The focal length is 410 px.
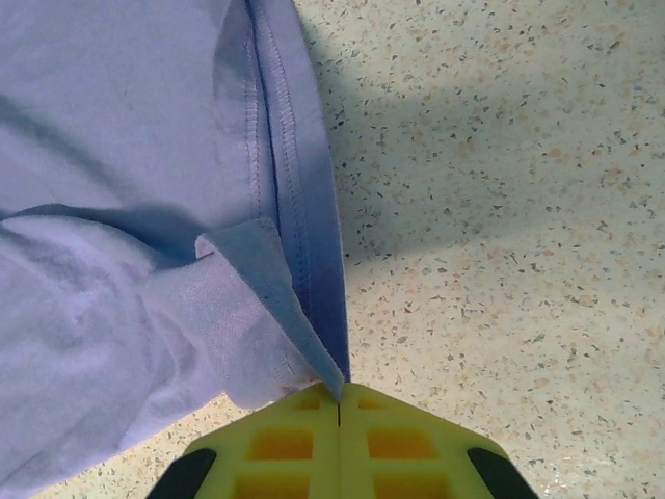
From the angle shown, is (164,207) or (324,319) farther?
(164,207)

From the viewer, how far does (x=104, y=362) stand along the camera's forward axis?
0.22 meters

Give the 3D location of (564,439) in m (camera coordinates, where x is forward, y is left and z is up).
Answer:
(0.150, -0.086, -0.069)

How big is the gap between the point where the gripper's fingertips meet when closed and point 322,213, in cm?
8.5

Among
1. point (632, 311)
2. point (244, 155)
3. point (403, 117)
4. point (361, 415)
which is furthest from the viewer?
point (244, 155)

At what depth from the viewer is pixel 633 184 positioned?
0.15 m

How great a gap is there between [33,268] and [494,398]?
255 millimetres

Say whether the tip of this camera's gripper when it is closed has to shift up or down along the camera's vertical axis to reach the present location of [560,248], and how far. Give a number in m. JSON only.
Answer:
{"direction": "up", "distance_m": 0.036}

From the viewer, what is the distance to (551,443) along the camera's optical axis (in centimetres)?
15.1

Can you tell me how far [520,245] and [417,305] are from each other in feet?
0.15

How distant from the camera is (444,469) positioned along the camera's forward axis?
0.06 meters

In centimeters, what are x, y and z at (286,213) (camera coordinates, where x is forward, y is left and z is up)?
(17.1, 2.0, 1.7)

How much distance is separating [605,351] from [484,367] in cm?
4.3

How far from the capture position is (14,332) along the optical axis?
0.24 m

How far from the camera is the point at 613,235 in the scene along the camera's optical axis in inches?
5.86

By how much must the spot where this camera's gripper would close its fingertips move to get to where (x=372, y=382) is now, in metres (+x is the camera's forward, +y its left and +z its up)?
(0.084, -0.015, -0.021)

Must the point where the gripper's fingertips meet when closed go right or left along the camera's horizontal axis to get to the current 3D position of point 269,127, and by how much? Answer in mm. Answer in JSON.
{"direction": "left", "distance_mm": 33}

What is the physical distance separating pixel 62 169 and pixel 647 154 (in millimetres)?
291

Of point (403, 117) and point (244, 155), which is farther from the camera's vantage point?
point (244, 155)

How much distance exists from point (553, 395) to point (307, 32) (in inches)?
7.66

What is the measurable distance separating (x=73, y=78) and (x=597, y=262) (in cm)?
29.8

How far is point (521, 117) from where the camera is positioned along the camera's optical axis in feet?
0.53

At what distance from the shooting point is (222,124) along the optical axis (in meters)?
0.21

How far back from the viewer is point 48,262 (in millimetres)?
233

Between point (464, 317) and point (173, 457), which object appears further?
point (173, 457)

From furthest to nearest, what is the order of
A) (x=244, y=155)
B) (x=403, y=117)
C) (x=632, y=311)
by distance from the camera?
(x=244, y=155)
(x=403, y=117)
(x=632, y=311)

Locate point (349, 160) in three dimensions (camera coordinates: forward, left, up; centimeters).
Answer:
(18.7, -0.7, 4.3)
